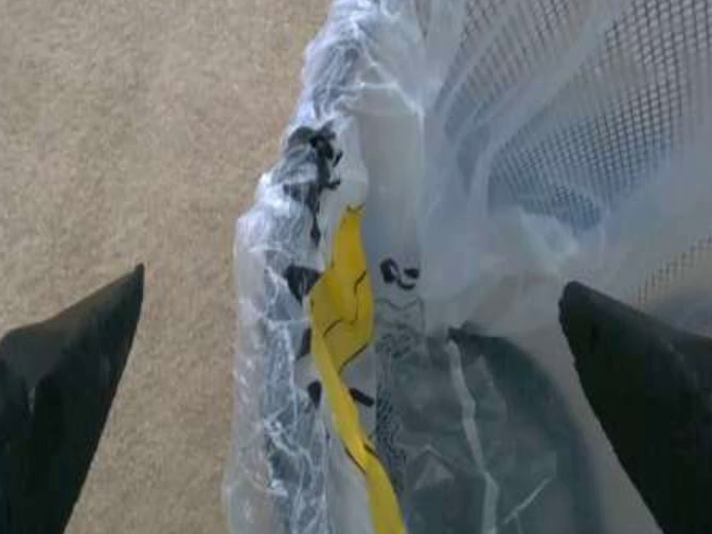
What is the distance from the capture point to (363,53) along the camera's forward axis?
0.13 meters

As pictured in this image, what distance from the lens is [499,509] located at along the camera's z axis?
333 mm

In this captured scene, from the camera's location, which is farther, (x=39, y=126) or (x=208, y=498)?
(x=39, y=126)

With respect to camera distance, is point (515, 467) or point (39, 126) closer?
point (515, 467)

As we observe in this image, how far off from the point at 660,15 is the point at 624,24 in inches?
0.40

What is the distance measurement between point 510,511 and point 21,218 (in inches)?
15.19

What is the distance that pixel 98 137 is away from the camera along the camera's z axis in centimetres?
40.5

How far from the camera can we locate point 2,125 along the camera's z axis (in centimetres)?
40.1

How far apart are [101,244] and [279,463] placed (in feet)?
1.12

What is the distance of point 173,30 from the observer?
0.44 metres

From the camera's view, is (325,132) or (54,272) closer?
(325,132)

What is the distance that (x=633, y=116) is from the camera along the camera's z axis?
0.664 feet

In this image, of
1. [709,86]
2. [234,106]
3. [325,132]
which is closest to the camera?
[325,132]

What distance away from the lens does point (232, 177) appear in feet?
1.32

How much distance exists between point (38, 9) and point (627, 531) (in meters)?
0.55

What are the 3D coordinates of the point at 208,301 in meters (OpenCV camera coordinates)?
(-0.107, 0.019, 0.371)

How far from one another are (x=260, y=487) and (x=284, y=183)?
0.156ft

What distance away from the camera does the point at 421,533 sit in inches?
12.77

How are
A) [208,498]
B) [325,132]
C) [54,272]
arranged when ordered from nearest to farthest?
1. [325,132]
2. [208,498]
3. [54,272]

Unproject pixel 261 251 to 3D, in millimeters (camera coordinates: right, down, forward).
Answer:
(-19, -2, 102)

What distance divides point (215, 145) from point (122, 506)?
215mm

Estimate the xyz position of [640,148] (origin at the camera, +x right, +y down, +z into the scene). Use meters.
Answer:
(0.109, -0.034, 0.208)

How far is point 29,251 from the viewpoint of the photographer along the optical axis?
0.37m
